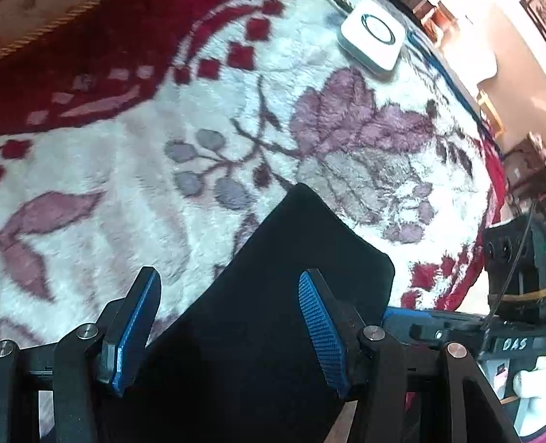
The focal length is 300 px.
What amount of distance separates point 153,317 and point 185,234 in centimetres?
8.4

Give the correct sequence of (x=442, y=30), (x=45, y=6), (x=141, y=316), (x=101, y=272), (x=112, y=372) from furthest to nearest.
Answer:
1. (x=442, y=30)
2. (x=45, y=6)
3. (x=101, y=272)
4. (x=141, y=316)
5. (x=112, y=372)

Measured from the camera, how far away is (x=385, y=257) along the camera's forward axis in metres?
0.211

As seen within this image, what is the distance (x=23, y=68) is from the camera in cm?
16.6

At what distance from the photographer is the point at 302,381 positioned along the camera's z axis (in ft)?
0.499

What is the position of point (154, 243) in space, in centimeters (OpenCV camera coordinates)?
(-6.8, 1.3, 16.4)

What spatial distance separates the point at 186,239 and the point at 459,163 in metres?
0.267

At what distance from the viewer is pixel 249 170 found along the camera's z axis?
237mm

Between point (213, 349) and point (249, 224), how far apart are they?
93mm

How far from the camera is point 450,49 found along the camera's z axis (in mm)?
3126

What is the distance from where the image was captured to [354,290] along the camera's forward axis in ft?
0.619

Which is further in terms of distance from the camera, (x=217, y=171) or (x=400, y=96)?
(x=400, y=96)

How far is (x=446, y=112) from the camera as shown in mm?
265

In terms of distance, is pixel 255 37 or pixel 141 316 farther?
pixel 255 37

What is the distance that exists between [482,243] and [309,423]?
0.258m

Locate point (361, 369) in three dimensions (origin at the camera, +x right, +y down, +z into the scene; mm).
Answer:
(25, 40, 72)

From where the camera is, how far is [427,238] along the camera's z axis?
263 millimetres
